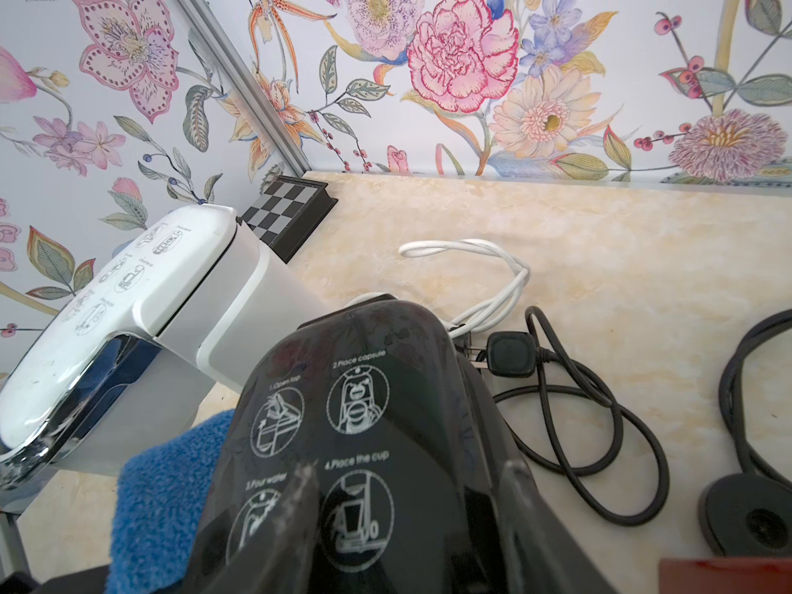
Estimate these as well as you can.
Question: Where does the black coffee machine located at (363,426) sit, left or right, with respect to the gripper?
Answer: Left, that's it.

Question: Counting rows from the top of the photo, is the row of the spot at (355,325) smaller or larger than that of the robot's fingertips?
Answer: The row number is smaller for the spot at (355,325).

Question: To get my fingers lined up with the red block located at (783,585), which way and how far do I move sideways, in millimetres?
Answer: Just about 137 millimetres to the right.

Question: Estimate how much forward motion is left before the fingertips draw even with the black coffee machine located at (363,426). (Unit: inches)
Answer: That'd be 0.5 inches.

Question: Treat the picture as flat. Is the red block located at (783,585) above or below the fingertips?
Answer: In the picture, the red block located at (783,585) is below the fingertips.

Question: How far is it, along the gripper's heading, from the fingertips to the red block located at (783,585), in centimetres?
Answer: It's 0.7 centimetres.

